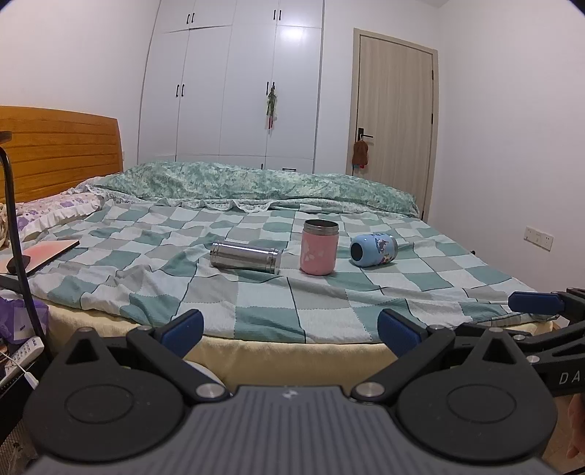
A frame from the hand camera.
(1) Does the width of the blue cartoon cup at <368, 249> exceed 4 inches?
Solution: nope
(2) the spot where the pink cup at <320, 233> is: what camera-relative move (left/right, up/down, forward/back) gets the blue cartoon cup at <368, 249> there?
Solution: left: 4.9 inches; up: 1.4 inches; back: 2.4 inches
